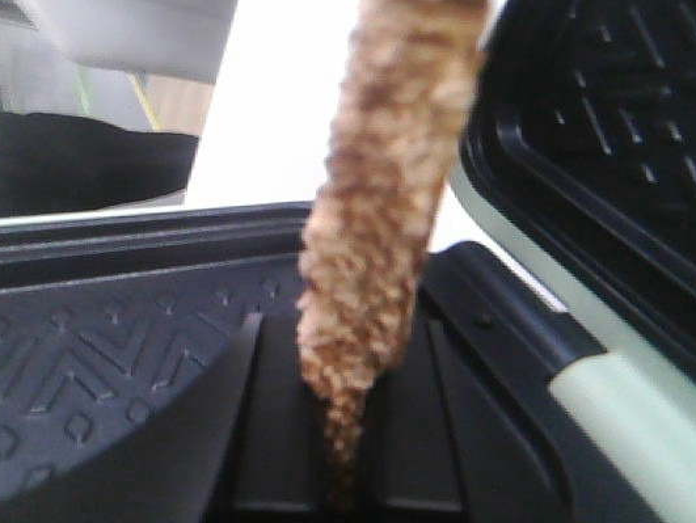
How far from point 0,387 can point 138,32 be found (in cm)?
110.3

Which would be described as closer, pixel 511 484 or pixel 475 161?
pixel 511 484

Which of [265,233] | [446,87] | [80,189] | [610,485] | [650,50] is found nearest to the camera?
[446,87]

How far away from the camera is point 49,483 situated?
70 millimetres

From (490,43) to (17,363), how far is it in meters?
0.164

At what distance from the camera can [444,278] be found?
180 millimetres

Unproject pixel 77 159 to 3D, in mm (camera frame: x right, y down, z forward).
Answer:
(-498, -189, 1181)

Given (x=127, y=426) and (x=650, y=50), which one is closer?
(x=127, y=426)

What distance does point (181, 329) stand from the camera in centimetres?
16.1

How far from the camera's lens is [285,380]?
9.7 cm

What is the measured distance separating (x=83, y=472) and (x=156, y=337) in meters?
0.087

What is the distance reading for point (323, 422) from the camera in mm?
89

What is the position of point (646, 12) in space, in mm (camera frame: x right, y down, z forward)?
(78, -65, 165)

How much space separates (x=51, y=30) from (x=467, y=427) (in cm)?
115.2

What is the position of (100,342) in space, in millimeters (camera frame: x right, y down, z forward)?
(-58, 19, 152)

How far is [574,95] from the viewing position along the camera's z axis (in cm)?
18.2

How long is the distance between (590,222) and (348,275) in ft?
0.367

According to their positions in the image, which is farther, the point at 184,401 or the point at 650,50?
the point at 650,50

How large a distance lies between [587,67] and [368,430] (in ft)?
0.450

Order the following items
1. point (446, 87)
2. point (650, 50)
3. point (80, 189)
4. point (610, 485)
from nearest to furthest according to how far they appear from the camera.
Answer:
point (446, 87), point (610, 485), point (650, 50), point (80, 189)

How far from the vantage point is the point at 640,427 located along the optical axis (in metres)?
0.147

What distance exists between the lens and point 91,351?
5.90 inches

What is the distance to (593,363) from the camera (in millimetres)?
160
